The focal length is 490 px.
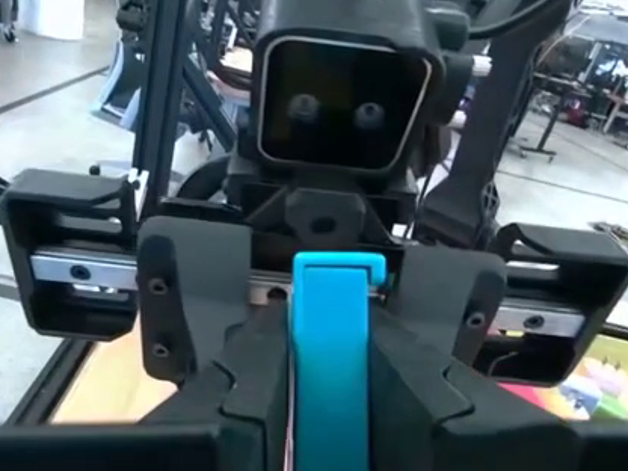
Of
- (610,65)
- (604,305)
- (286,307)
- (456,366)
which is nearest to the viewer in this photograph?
(456,366)

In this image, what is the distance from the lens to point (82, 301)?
0.544 feet

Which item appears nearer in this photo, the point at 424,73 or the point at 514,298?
the point at 424,73

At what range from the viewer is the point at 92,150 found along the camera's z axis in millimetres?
2842

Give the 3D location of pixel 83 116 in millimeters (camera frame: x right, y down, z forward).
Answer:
(-1602, -825, 3292)

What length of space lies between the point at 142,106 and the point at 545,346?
0.43 m

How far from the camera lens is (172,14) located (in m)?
0.46

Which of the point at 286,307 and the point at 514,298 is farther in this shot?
the point at 514,298

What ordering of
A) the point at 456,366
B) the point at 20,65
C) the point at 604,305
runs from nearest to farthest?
the point at 456,366, the point at 604,305, the point at 20,65

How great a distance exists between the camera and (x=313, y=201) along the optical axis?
5.88 inches

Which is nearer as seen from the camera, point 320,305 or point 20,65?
point 320,305

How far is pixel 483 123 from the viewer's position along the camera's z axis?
19.61 inches

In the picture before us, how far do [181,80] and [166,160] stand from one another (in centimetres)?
8.2

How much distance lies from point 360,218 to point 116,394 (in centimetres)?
31.9

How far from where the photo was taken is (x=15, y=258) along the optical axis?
0.14 metres

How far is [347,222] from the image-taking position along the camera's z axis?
0.15 m

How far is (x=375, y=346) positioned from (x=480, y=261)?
0.06m

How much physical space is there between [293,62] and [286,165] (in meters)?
0.03

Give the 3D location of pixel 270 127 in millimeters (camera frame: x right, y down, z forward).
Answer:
(-13, -31, 142)

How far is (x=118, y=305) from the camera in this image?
167mm

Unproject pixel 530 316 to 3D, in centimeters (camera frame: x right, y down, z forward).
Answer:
(6.8, 2.5, 15.9)

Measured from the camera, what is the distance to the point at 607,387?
20.36 inches

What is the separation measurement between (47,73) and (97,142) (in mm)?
1530
